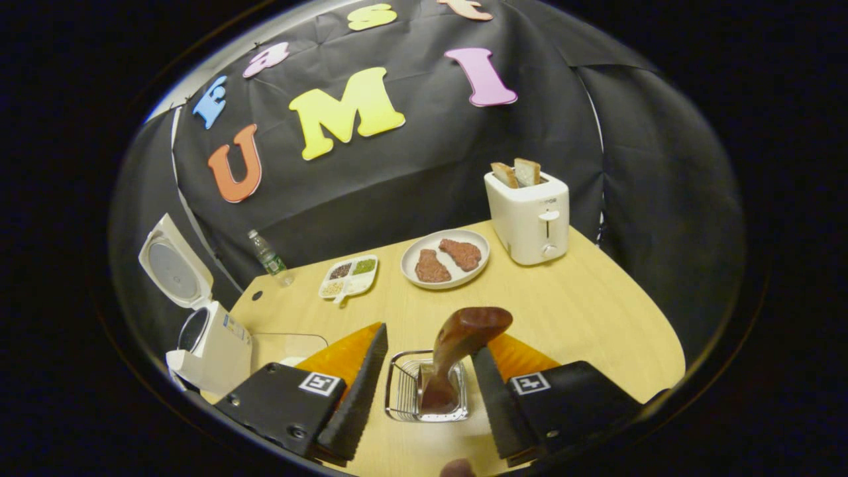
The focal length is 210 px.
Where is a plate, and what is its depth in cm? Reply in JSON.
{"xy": [464, 236], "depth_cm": 51.3}
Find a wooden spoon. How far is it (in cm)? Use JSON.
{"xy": [475, 323], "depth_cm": 8.8}
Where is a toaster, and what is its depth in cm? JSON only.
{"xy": [528, 209], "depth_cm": 31.8}
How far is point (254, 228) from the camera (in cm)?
64.6
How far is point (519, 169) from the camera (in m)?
0.419
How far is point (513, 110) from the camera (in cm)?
53.4
